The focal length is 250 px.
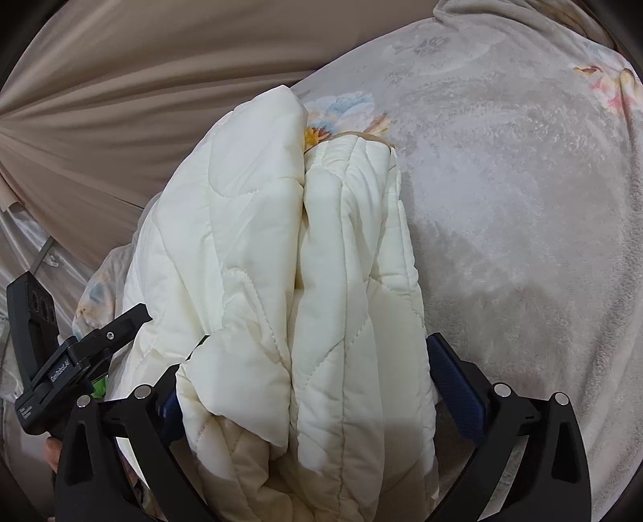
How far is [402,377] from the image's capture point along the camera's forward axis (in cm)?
8.0

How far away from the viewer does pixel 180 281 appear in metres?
0.12

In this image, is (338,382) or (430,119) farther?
(430,119)

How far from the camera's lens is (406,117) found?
8.28 inches

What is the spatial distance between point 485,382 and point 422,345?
0.03 metres

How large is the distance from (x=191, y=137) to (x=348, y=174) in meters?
0.55

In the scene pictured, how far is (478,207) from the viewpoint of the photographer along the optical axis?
0.13 m

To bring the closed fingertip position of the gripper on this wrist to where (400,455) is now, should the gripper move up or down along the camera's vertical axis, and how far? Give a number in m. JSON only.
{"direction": "down", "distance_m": 0.029}

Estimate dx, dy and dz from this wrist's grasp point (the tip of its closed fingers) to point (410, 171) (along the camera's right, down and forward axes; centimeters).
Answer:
(6.9, -11.6, 5.2)

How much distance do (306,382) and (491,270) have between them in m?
0.11

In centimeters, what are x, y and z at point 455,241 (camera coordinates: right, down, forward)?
(7.9, -1.7, 13.3)

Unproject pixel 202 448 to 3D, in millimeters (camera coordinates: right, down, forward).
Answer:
(-36, 54, 54)

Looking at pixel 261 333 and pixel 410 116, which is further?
pixel 410 116

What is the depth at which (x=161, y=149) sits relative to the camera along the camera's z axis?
0.47 metres

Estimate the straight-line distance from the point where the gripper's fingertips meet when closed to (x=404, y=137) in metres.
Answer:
0.19

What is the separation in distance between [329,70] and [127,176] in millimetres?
600

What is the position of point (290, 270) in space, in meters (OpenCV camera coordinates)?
(-0.011, 0.000, 0.083)

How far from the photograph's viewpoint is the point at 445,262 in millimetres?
131

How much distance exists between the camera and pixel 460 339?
105 millimetres

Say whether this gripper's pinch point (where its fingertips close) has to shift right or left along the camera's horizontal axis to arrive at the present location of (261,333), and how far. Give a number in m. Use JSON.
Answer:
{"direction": "left", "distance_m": 0.021}

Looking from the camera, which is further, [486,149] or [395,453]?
[486,149]

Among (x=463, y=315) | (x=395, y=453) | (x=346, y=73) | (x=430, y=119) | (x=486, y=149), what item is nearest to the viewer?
(x=395, y=453)

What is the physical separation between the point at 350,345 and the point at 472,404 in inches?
1.85

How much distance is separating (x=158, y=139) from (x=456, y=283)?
647mm

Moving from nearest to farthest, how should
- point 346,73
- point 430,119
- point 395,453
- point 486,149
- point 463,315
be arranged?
1. point 395,453
2. point 463,315
3. point 486,149
4. point 430,119
5. point 346,73

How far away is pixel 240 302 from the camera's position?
0.263 feet

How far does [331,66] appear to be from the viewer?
1.159 feet
